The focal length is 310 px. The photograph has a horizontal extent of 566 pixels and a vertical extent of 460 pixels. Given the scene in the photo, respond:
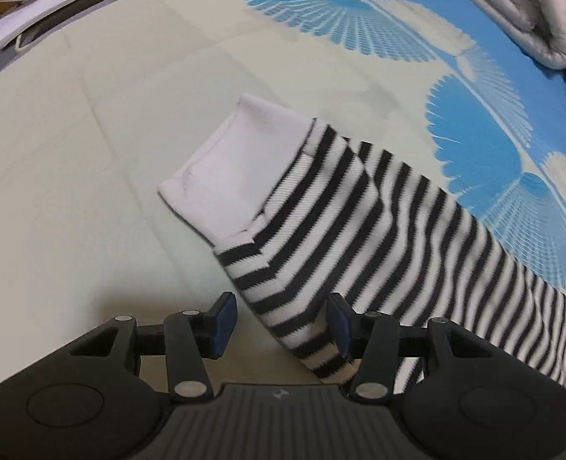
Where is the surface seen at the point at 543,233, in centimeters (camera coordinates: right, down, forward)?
(25.2, 0.5, 21.9)

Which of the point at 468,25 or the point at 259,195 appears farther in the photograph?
the point at 468,25

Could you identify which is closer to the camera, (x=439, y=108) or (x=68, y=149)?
(x=68, y=149)

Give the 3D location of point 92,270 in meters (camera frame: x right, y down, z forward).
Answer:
(-0.109, 0.023, 0.151)

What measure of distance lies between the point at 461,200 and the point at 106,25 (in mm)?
365

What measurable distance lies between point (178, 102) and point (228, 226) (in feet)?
0.338

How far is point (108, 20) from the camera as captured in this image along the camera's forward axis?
221 millimetres

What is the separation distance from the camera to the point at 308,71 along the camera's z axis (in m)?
0.229

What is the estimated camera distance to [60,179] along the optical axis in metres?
0.163

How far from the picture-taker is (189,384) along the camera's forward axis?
62mm

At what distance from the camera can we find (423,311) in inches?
6.83

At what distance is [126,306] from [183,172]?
8.6 cm

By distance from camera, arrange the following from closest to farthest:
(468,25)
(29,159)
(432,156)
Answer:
(29,159) → (432,156) → (468,25)

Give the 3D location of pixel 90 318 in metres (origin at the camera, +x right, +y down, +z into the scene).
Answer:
(-0.107, 0.049, 0.141)

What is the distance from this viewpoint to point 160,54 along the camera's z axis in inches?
8.38

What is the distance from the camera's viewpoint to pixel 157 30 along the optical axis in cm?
22.3

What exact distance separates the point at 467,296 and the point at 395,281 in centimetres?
6.1

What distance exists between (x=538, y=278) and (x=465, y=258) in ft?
0.322

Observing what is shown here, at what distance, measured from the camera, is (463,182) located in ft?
0.714

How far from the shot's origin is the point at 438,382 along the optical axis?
58 mm

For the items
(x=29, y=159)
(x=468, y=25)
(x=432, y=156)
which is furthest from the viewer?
(x=468, y=25)

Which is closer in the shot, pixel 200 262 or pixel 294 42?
pixel 200 262

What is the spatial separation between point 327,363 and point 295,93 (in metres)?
0.187
